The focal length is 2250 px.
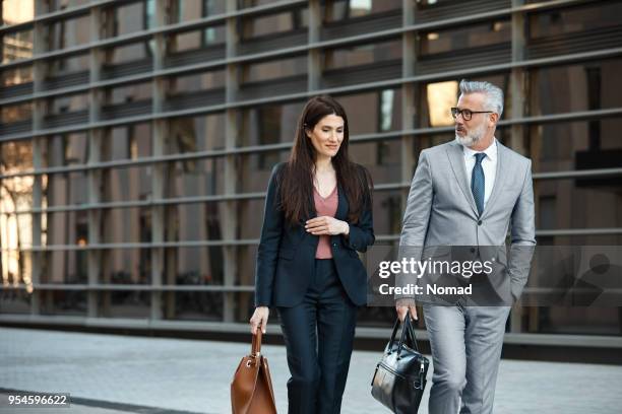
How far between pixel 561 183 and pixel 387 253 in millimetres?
4073

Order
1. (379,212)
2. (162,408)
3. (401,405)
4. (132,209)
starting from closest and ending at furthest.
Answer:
1. (401,405)
2. (162,408)
3. (379,212)
4. (132,209)

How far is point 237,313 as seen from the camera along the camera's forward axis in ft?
112

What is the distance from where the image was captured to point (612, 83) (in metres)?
26.4

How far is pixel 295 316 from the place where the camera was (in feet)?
35.3

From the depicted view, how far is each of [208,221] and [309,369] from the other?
24.8m

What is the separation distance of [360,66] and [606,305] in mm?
6908

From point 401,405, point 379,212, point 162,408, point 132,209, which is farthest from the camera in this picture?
point 132,209

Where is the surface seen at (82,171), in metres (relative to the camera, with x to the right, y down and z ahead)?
(-4.03, -0.62, 39.78)

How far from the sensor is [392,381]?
10.6 m

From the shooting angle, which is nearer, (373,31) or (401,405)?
(401,405)

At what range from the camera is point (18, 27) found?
138 feet

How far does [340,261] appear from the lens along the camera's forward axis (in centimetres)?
1087

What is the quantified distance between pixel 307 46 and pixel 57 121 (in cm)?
928

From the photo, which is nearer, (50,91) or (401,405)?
(401,405)

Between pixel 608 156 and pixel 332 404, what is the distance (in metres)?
16.0

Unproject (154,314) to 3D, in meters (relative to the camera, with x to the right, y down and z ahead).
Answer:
(-2.53, 1.74, 36.53)

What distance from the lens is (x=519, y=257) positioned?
1081cm

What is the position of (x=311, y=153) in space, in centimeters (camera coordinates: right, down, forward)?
(0, -27, 1120)

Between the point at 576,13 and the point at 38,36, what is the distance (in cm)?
1636

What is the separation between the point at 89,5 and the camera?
39.5m

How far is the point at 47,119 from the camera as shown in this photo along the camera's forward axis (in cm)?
4112
